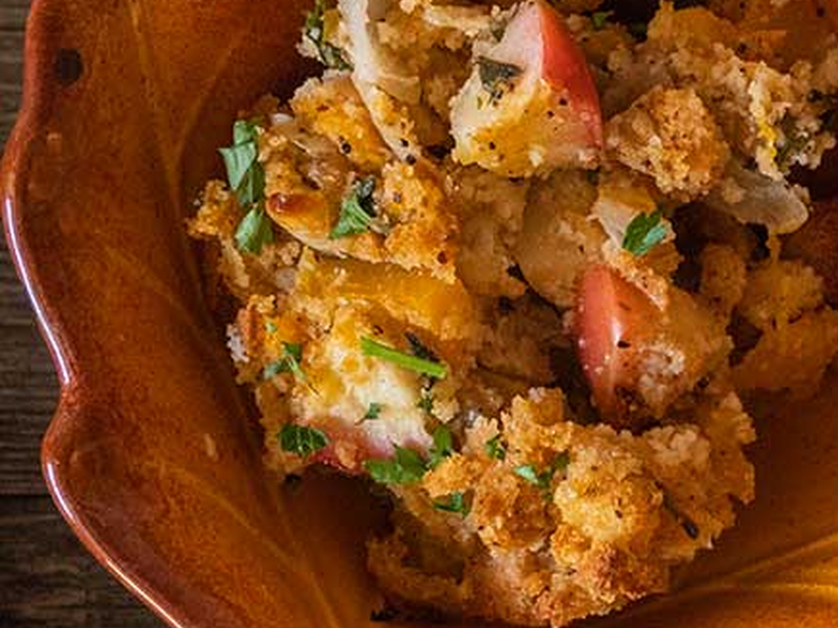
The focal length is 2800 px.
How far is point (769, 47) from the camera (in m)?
0.436
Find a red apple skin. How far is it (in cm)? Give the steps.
Pixel: (555, 66)
Endpoints: (519, 6), (602, 145)
Apparent size = sqrt((602 - 519)**2 + (145 - 6)**2) = 162 px
Actual size ~ 2.4 cm
Depth = focal length * actual size / apparent size = 2800 * 2.4 / 162 = 41.5 cm
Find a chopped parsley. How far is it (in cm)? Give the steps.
Pixel: (247, 185)
Endpoints: (239, 120), (255, 253)
Apparent size = sqrt((255 - 239)**2 + (253 - 120)**2) = 134 px
Actual size ~ 2.1 cm
Depth = focal length * actual size / apparent size = 2800 * 2.1 / 134 = 43.9 cm
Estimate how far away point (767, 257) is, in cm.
44.3
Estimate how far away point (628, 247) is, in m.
0.421
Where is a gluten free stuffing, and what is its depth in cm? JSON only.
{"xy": [538, 264], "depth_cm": 42.8}
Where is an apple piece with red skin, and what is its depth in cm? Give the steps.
Pixel: (528, 99)
Endpoints: (511, 174), (551, 6)
Apparent size = sqrt((551 - 511)**2 + (174 - 6)**2) = 173 px
Actual size ~ 2.6 cm
Depth = focal length * actual size / apparent size = 2800 * 2.6 / 173 = 42.1 cm
